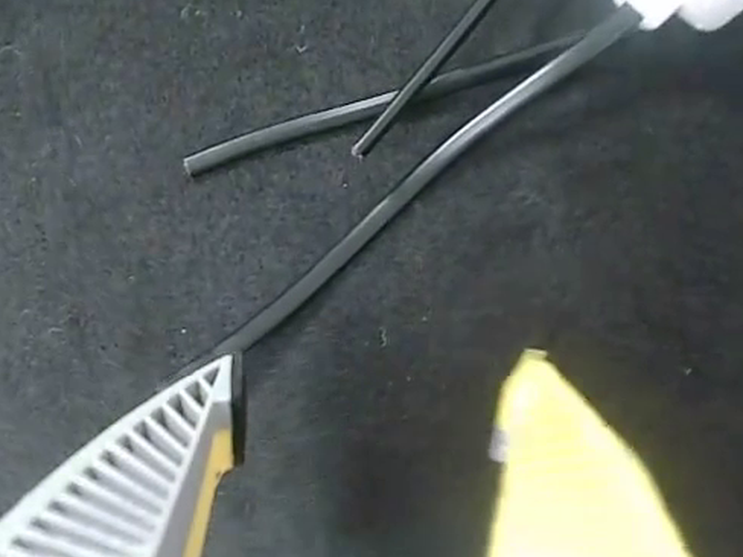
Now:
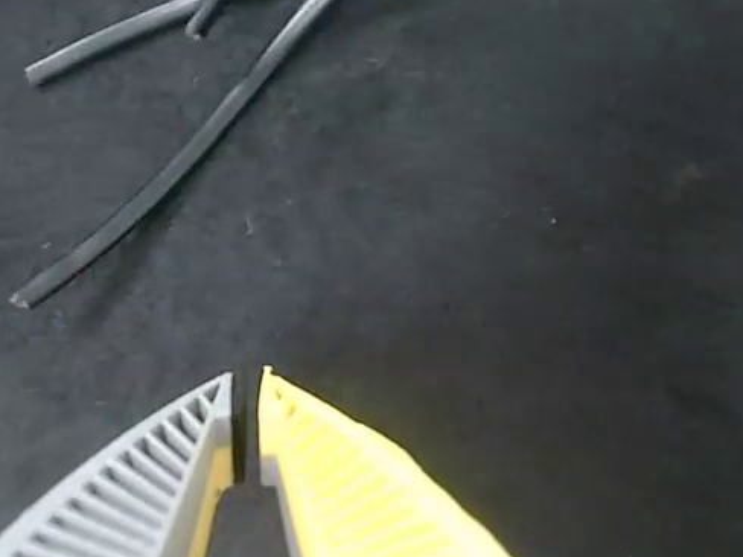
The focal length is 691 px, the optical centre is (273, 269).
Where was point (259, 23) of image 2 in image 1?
[409, 140]
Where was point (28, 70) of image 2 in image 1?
[186, 161]
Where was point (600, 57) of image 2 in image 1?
out of view
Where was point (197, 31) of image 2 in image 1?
[348, 142]
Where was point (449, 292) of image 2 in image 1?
hidden
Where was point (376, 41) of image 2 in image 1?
[523, 170]
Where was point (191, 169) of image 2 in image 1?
[331, 276]
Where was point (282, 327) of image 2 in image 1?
[408, 442]
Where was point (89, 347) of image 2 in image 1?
hidden
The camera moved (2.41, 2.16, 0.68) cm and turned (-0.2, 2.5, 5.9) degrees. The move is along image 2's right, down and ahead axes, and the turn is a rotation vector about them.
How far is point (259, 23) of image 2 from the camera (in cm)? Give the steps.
In image 1: (409, 140)
Lens distortion: small
Without the rotation = (409, 140) rotated by (0.2, -2.5, -5.9) degrees = (364, 127)
Disparity in x = 364 - 259 = 105 px
Pixels from centre = 364 - 273 = 91 px
Depth = (focal length × move right - pixels from centre × move ahead) / disparity = (691 × 2.41 - 91 × 0.68) / 105 = (1665.31 - 61.88) / 105 = 1603.43 / 105 = 15.3 cm
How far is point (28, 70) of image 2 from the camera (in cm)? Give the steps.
In image 1: (186, 161)
Lens distortion: small
Without the rotation = (186, 161) rotated by (0.2, -2.5, -5.9) degrees = (144, 169)
Disparity in x = 144 - 28 = 116 px
Pixels from centre = 144 - 273 = -129 px
Depth = (focal length × move right - pixels from centre × move ahead) / disparity = (691 × 2.41 - (-129) × 0.68) / 116 = (1665.31 - (-87.72)) / 116 = 1753.03 / 116 = 15.1 cm
